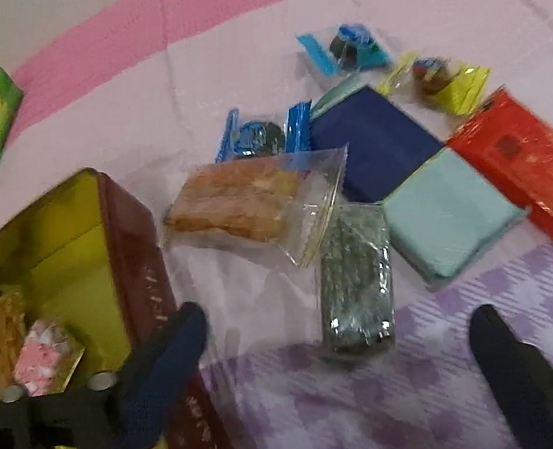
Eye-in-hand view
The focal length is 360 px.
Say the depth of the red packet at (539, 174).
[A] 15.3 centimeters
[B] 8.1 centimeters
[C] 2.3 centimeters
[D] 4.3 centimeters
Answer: A
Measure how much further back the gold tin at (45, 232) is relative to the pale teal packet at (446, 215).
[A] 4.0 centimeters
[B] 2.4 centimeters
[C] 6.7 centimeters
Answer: A
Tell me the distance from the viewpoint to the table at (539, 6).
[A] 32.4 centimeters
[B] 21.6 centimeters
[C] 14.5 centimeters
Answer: B
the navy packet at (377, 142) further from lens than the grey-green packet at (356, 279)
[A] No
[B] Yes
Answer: B
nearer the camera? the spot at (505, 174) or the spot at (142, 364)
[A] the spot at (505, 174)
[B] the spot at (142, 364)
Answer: B
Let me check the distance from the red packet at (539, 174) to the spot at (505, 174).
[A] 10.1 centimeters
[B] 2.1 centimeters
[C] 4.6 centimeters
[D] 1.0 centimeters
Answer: B
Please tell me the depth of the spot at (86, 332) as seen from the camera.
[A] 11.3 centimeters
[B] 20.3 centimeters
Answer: B
